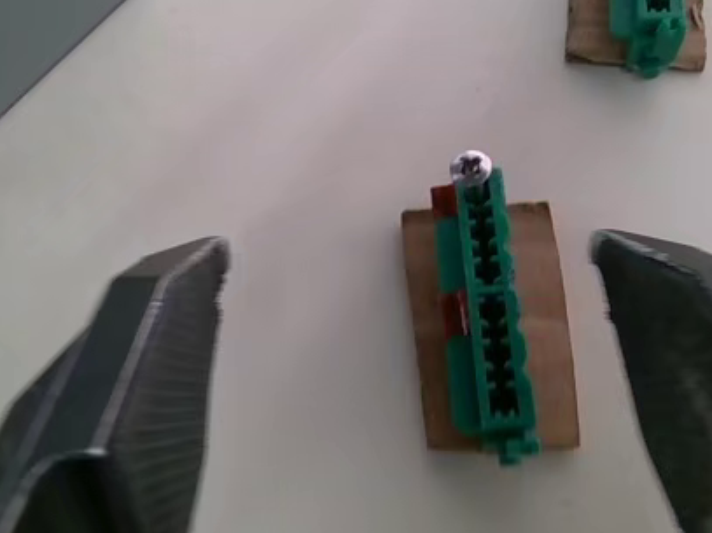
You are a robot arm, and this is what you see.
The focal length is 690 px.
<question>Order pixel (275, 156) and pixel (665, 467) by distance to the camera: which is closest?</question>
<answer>pixel (665, 467)</answer>
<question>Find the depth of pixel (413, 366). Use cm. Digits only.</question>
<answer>12.3</answer>
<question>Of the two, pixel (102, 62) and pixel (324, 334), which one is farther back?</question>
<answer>pixel (102, 62)</answer>
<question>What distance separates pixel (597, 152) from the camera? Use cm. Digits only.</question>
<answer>13.3</answer>
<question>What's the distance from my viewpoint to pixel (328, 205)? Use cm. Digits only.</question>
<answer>13.4</answer>
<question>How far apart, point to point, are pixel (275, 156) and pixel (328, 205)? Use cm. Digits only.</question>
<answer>1.6</answer>
